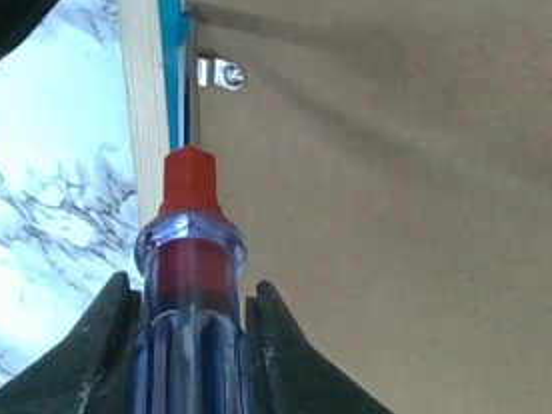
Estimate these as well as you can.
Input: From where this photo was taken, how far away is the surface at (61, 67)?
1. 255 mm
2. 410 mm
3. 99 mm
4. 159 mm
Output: 1
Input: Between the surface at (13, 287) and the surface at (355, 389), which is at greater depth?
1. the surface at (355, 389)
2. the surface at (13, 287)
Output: 2
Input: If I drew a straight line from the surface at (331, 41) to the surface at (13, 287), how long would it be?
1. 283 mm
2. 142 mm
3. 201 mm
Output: 3
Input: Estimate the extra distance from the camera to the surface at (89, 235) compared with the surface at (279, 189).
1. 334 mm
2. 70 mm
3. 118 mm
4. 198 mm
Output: 2
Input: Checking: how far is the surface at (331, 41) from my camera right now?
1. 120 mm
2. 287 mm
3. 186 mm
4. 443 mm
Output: 3
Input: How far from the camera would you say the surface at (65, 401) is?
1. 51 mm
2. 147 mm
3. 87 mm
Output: 3
